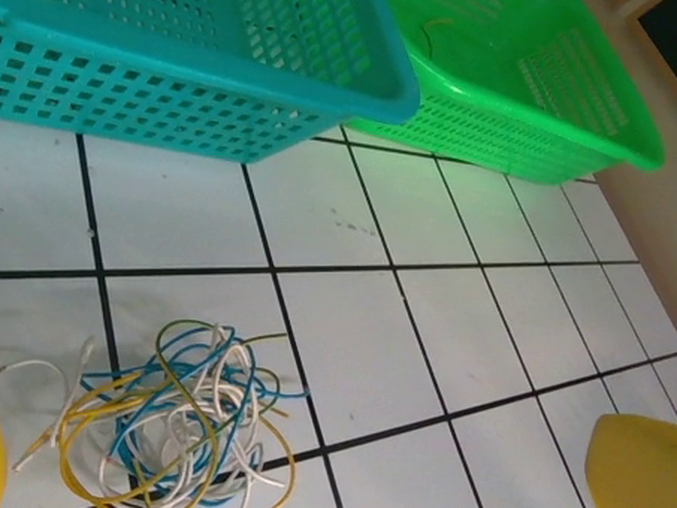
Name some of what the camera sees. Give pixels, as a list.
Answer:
- cables [169,441]

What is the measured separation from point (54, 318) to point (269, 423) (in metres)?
0.111

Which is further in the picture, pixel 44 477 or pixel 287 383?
pixel 287 383

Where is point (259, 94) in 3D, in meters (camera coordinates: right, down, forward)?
(-0.032, -0.064, 0.234)

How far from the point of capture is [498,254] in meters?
0.492

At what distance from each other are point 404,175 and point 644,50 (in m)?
0.456

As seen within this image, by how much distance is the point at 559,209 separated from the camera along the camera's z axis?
23.77 inches

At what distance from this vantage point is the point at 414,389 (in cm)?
36.2

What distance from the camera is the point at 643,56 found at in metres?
0.730

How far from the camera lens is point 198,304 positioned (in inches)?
11.51

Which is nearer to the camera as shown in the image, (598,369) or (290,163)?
(290,163)

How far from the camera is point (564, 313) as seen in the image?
0.516 metres

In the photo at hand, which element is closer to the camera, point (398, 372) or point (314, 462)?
point (314, 462)

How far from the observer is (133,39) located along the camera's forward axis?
0.653 feet

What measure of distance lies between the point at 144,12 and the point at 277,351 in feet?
0.742

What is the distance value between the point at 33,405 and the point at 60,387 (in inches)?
0.49

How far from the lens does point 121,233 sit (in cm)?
28.2

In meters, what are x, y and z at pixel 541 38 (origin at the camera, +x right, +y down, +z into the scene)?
(0.222, -0.237, 0.658)
